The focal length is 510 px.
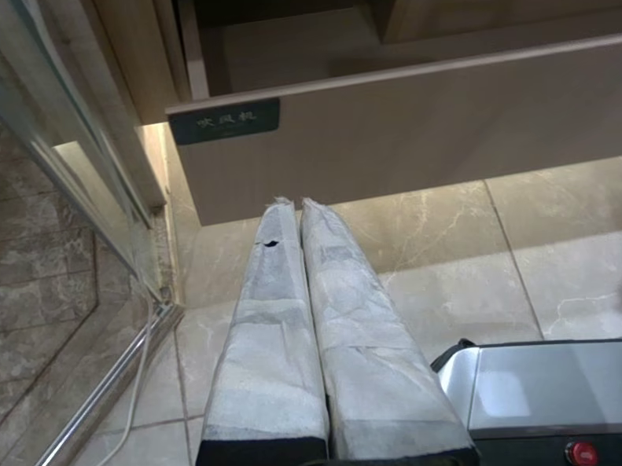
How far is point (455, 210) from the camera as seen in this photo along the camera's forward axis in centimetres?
92.5

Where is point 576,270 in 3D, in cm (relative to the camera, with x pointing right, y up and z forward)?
(43.3, -6.3, 90.2)

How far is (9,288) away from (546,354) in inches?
29.79

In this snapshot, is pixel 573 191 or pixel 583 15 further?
pixel 573 191

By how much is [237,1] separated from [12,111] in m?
0.466

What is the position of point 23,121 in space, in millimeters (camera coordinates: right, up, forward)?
(-195, 76, 325)

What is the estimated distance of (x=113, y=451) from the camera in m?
0.700

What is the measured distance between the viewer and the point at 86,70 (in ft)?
1.655

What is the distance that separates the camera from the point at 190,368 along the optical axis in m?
0.767

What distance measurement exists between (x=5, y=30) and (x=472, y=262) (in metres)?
0.761

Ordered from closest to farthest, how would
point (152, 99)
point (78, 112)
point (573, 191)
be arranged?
1. point (78, 112)
2. point (152, 99)
3. point (573, 191)

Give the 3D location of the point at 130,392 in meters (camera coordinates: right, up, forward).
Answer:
(-0.274, -0.239, 0.734)

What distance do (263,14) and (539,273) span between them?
606 mm

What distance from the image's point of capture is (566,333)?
859 millimetres

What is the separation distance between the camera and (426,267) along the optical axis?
0.881 metres

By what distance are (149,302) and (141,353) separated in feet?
0.253

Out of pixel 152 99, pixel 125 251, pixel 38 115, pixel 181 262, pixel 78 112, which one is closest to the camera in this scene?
pixel 38 115

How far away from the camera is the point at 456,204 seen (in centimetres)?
92.9

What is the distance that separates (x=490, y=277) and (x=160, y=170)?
1.877 ft

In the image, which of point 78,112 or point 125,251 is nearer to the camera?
point 78,112

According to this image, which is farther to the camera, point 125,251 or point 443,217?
point 443,217

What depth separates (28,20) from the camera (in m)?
0.339

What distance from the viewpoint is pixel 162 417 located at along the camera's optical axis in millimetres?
728
